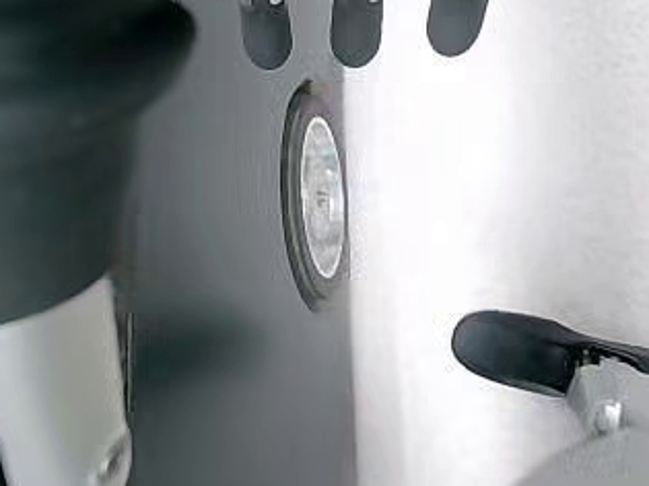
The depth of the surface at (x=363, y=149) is 25.4 in.
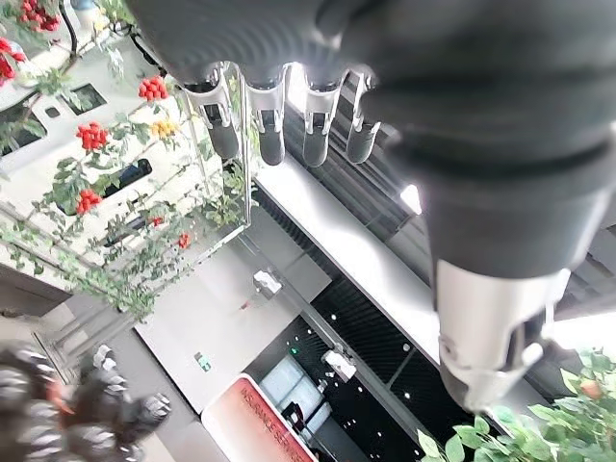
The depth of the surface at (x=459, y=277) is 3.2 in.
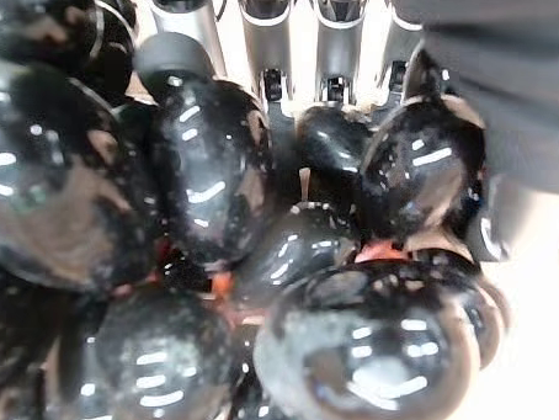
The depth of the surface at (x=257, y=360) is 2.5 in.
